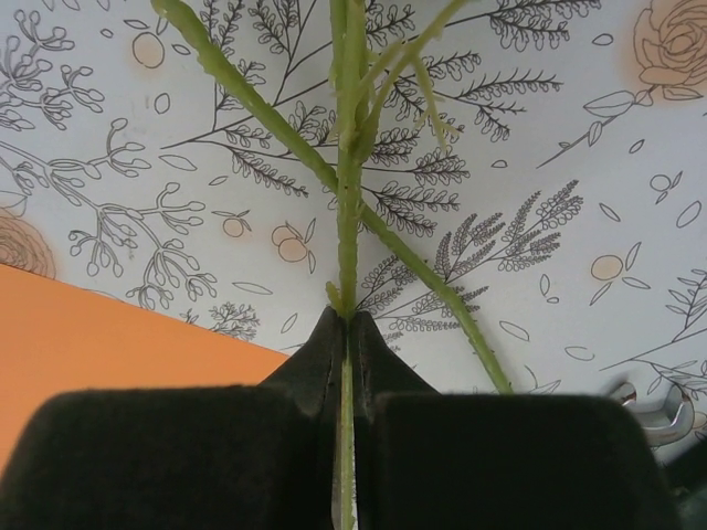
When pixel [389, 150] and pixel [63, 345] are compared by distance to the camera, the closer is pixel [389, 150].
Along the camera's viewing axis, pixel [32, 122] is 13.2 centimetres out.
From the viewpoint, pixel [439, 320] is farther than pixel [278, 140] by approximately 2.4 centimetres.
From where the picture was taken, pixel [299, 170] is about 13.0 centimetres away.
